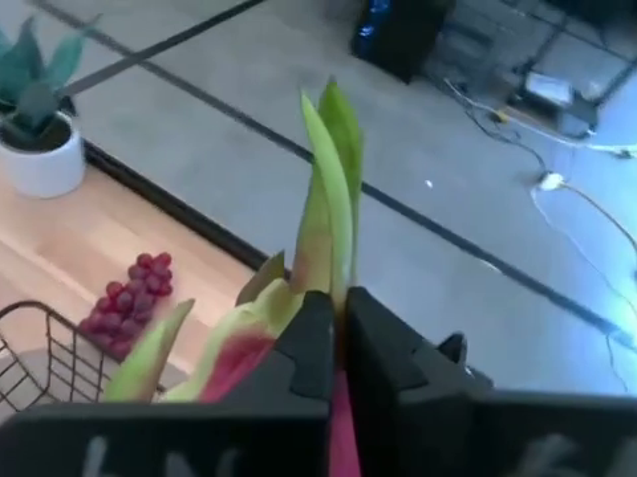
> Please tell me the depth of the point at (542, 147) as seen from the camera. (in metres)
The depth is 2.41 meters.
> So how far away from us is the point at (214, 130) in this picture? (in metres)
The point at (214, 130) sits about 1.95 meters away.
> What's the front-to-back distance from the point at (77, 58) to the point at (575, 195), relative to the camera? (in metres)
The point at (575, 195) is farther by 1.77 meters.
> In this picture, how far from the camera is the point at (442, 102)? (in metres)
About 2.51 meters from the camera.
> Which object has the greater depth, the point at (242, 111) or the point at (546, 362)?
Probably the point at (242, 111).
